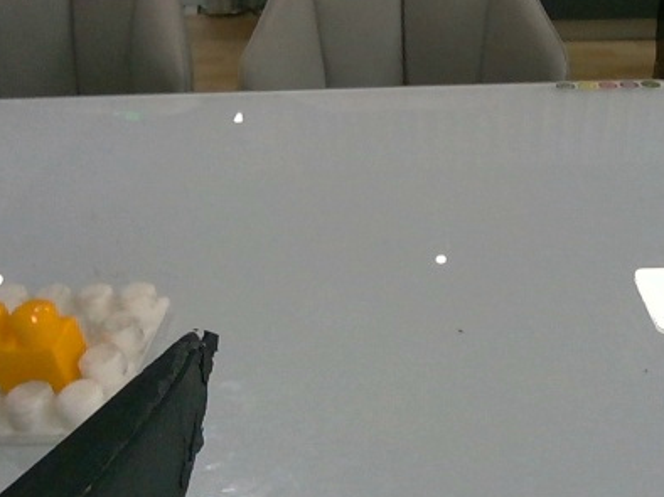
**How much space is there between your fingertips and the yellow block at (x=21, y=344) in centimeters? Round it.**
38 cm

